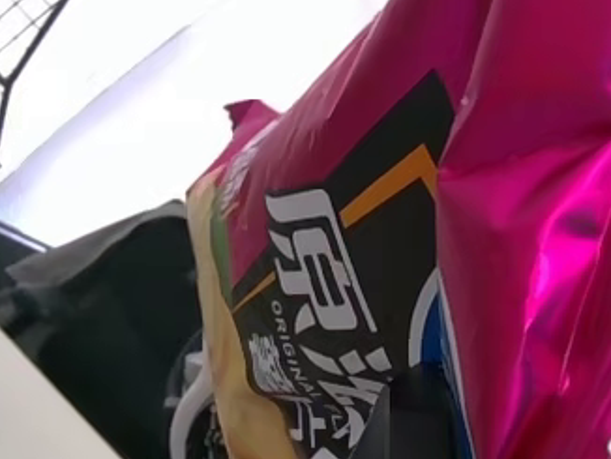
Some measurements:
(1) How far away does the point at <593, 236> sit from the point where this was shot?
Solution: 63 mm.
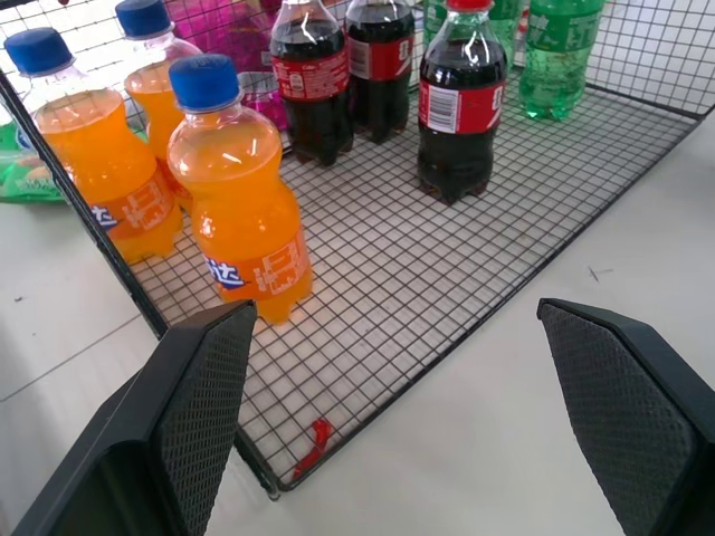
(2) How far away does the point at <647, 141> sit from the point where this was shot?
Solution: 398 mm.
